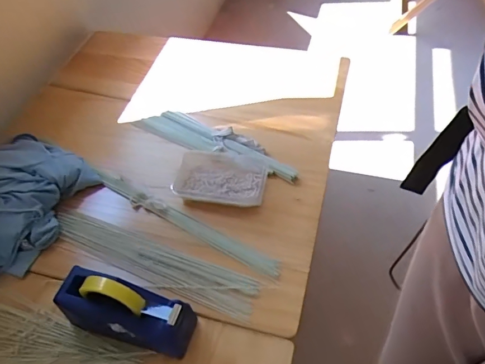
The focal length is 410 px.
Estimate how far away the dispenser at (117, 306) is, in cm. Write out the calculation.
Opposite edges: (59, 289), (193, 334)
Real size ≈ 22.0 cm
Size in the image = √((193 − 59)² + (334 − 289)²) = 141 px
Depth = focal length × real size / size in the image = 410 × 22.0 / 141 = 64.0 cm
